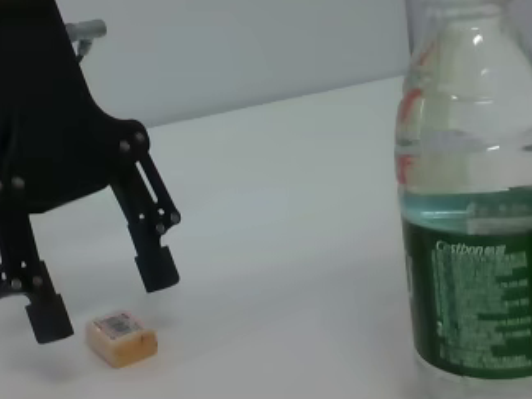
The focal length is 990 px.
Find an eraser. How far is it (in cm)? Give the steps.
Location: (122, 340)
Edges: (92, 349), (146, 328)
Apparent size = √((146 − 92)² + (349 − 328)²) = 58 px
True size ≈ 2.8 cm
Depth = focal length × true size / apparent size = 990 × 2.8 / 58 = 47.8 cm
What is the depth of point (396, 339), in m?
0.45
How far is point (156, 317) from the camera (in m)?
0.50
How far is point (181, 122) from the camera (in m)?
0.90
